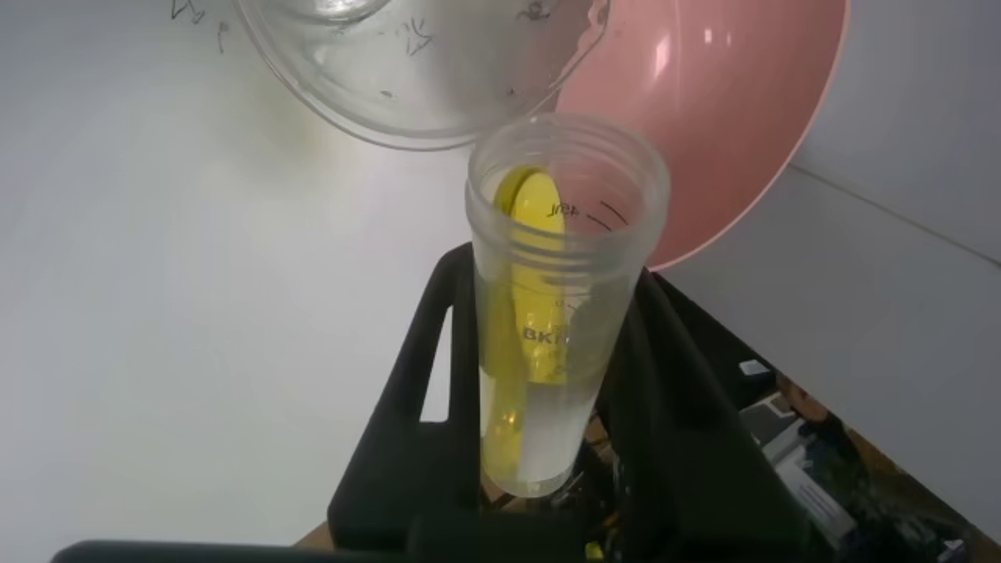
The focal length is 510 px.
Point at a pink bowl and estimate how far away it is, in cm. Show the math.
Location: (707, 71)
Edge pixels: (601, 45), (789, 157)
Size in pixels = sqrt((789 - 601)^2 + (157 - 45)^2) = 219 px
Actual size ≈ 10.8 cm
Depth = focal length * actual size / size in pixels = 510 * 10.8 / 219 = 25.2 cm
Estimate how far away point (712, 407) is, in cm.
8.1
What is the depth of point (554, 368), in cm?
10.6
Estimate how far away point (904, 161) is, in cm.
30.6
